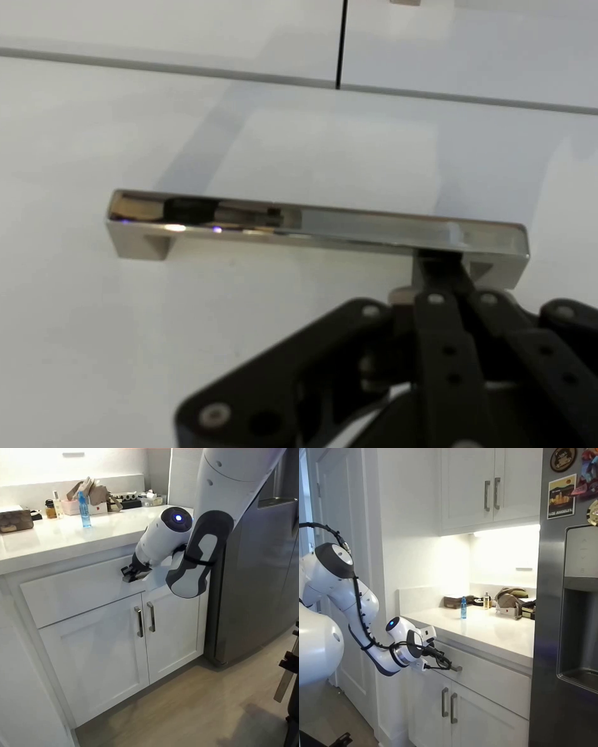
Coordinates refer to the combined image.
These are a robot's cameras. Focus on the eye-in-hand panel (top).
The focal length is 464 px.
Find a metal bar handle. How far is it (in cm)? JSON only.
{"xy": [334, 226], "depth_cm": 15.8}
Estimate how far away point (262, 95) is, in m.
0.210
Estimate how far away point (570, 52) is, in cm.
23.5
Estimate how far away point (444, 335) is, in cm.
10.4
